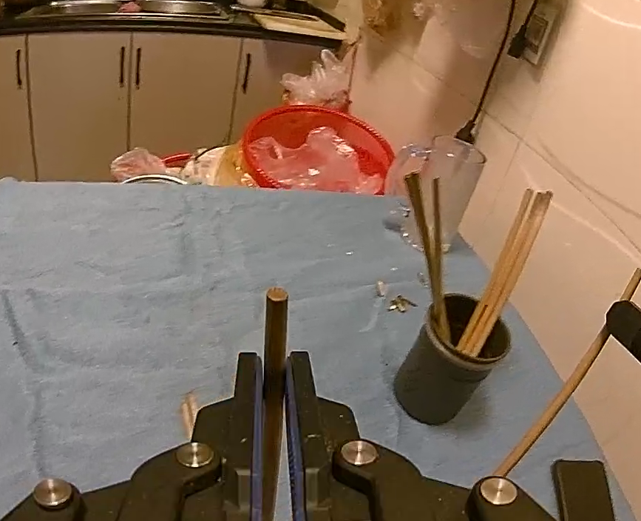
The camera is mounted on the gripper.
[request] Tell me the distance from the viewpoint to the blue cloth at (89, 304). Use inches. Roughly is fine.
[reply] 16 inches
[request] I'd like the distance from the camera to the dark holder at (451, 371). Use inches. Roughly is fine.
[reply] 14 inches
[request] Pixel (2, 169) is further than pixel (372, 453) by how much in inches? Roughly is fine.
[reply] 51 inches
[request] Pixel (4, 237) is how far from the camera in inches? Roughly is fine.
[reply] 18 inches
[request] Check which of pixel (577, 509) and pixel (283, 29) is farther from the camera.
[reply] Pixel (283, 29)
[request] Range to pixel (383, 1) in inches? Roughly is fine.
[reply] 40 inches
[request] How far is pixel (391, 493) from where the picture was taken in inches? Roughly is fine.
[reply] 3 inches
